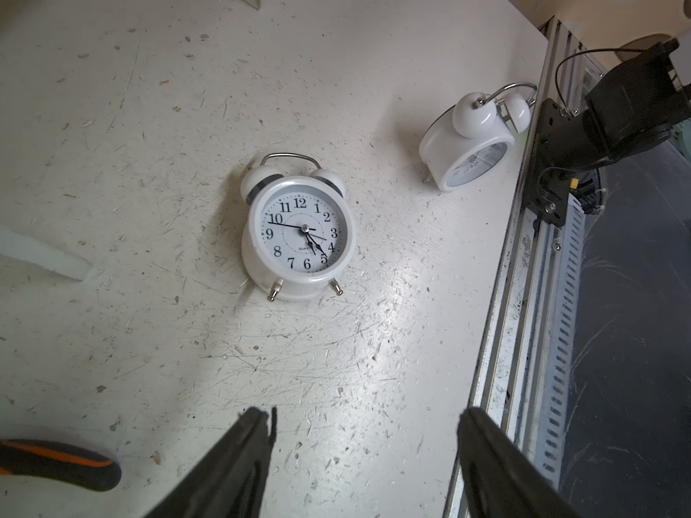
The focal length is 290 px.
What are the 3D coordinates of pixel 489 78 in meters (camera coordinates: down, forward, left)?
(-0.241, 0.398, -0.207)

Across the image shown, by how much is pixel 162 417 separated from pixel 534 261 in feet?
1.30

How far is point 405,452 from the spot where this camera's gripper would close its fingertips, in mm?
189

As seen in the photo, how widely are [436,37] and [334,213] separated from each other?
312mm

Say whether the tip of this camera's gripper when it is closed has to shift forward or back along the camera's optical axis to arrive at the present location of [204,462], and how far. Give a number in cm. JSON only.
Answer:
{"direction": "back", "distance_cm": 2.3}

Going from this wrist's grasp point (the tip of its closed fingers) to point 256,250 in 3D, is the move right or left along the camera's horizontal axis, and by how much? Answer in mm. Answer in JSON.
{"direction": "left", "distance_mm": 66}

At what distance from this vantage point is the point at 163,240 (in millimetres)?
225

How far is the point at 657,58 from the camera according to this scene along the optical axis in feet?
0.84

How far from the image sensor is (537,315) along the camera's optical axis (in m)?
0.33

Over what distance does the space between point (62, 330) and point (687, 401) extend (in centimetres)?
70.9

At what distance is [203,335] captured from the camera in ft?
0.72

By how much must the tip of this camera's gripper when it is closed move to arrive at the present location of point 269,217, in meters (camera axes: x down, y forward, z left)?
(-0.079, 0.122, 0.062)

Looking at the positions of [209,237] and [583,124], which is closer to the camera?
[209,237]

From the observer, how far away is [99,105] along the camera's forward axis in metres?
0.23

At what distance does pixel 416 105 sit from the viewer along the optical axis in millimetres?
340

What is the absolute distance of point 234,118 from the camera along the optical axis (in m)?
0.26

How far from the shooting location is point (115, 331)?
20.4 centimetres

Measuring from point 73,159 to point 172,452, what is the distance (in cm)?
20.3

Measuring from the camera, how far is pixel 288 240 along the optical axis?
0.22 meters

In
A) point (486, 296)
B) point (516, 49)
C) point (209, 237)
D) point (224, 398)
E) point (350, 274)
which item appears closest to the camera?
point (224, 398)

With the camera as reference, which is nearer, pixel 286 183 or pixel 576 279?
pixel 286 183

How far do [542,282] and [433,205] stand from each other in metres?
0.17

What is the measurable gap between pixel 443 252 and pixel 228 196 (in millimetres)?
215

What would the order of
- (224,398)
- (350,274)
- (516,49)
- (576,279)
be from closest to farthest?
1. (224,398)
2. (350,274)
3. (576,279)
4. (516,49)

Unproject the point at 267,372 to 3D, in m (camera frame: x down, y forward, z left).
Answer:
(0.081, 0.227, 0.059)

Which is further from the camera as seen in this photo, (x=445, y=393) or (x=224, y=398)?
(x=445, y=393)

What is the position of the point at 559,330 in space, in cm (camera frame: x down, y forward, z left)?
(8.1, 33.0, -25.9)
